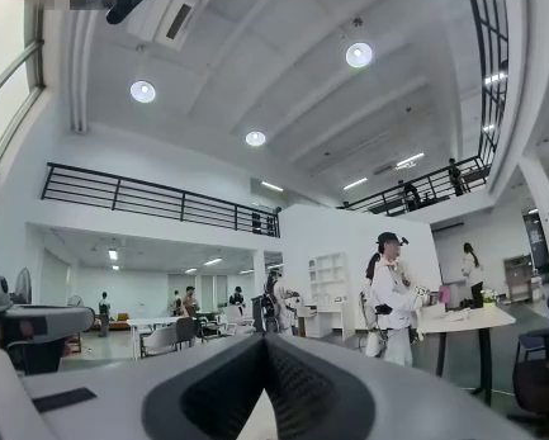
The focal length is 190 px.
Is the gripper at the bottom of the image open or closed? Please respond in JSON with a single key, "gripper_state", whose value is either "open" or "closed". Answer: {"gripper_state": "closed"}
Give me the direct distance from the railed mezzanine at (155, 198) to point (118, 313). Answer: roughly 5.02 m
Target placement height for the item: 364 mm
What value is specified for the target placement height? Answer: The specified target placement height is 364 mm.
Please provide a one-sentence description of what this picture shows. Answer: The picture shows a wide-angle view of a bright, high-ceilinged indoor workspace with black-railed upper levels, tables, chairs and several people, including one in light clothing and a dark cap standing at a table on the right.
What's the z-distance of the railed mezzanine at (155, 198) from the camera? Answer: It's roughly 3.96 m from the lens.
